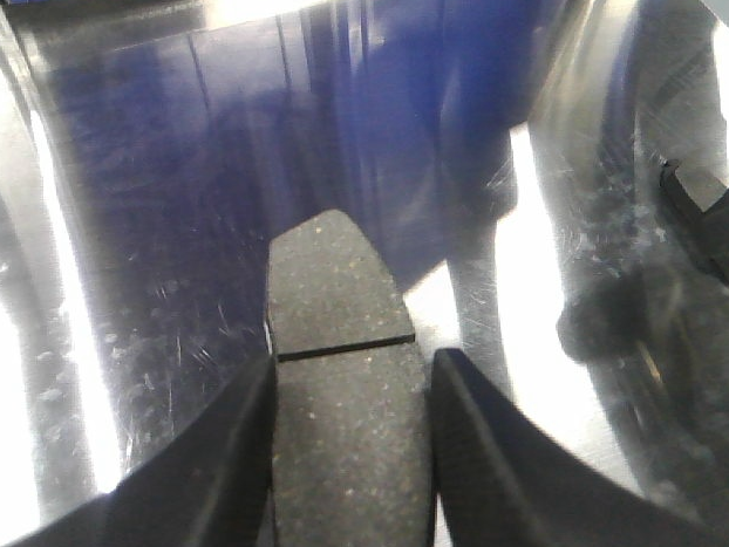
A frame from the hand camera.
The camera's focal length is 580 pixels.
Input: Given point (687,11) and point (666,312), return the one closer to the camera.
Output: point (666,312)
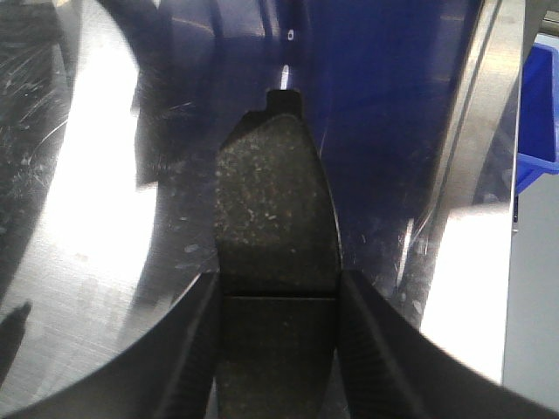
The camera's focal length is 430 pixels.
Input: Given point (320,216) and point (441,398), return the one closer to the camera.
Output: point (441,398)
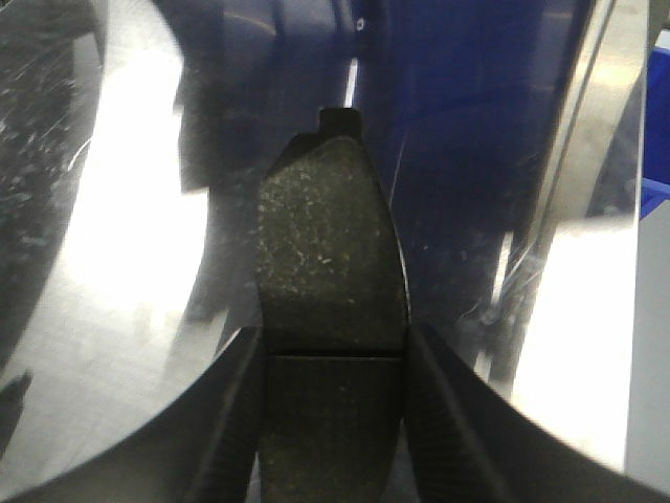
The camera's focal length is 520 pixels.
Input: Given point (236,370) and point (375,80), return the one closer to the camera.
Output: point (236,370)
